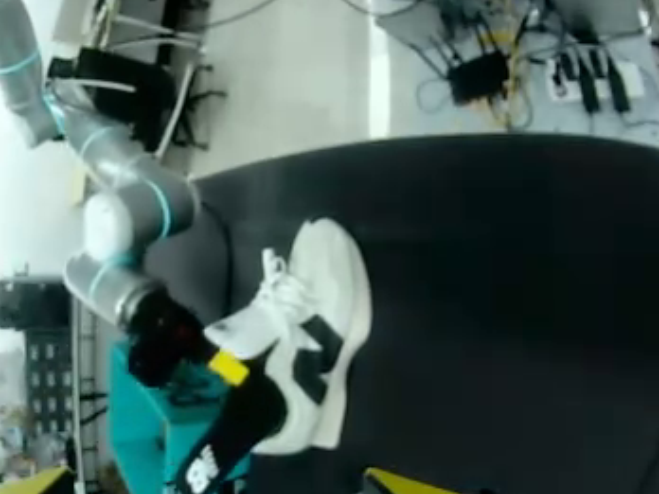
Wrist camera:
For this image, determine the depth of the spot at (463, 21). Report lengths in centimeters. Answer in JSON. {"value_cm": 100.1}
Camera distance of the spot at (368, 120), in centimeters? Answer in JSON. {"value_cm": 149.3}
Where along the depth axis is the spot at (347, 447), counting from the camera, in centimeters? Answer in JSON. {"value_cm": 45.5}
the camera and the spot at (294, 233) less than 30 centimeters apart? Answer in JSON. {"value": false}
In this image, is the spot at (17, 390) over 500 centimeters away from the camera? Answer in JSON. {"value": false}
